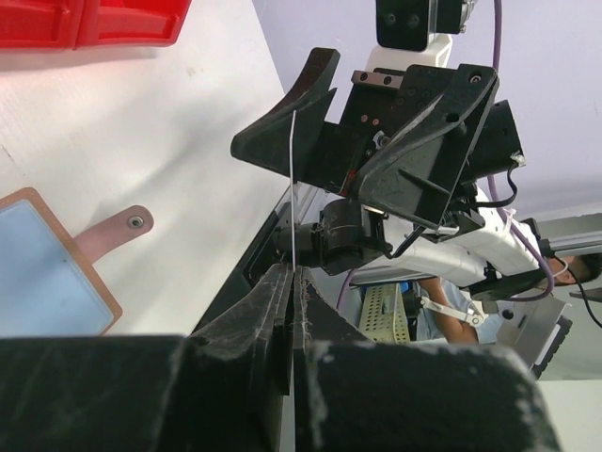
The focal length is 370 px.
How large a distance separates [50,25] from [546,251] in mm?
618

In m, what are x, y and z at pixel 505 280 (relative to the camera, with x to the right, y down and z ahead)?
(0.282, 0.071, 0.514)

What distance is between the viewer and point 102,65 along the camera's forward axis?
29.1 centimetres

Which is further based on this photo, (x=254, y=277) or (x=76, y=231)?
(x=254, y=277)

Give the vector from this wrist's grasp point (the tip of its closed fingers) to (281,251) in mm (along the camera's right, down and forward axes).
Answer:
(-27, 14, 348)

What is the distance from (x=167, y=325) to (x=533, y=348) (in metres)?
0.676

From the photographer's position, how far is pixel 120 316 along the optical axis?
0.264 metres

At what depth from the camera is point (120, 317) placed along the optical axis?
0.877 ft

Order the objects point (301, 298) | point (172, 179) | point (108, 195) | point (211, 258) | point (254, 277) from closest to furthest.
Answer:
point (301, 298)
point (108, 195)
point (172, 179)
point (211, 258)
point (254, 277)

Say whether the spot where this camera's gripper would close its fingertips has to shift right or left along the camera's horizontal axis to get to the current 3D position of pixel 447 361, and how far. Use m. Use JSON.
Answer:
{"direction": "right", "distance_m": 0.017}

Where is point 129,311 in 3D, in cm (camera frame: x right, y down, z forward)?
(-13.2, 6.1, 27.5)

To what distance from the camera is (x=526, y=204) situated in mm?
741

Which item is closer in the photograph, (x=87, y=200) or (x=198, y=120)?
(x=87, y=200)

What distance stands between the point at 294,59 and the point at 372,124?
18.36 inches

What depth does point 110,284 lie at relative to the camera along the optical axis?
0.867 ft

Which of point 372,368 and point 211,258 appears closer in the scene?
point 372,368

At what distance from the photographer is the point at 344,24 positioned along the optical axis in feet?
2.045

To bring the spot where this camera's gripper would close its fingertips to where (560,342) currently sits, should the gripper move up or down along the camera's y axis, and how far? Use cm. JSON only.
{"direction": "down", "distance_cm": 18.5}

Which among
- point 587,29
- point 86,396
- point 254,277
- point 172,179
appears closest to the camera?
point 86,396

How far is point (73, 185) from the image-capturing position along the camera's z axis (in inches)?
9.83

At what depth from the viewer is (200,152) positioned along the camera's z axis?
39.8 cm

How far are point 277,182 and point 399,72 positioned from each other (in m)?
0.328

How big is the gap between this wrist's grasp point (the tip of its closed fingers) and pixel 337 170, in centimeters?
13.9

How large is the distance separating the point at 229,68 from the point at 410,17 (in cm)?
30.7

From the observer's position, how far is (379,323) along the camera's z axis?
80.6 cm

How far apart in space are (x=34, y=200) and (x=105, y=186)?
55 mm

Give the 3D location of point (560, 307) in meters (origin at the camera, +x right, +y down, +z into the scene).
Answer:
(0.462, 0.141, 0.659)
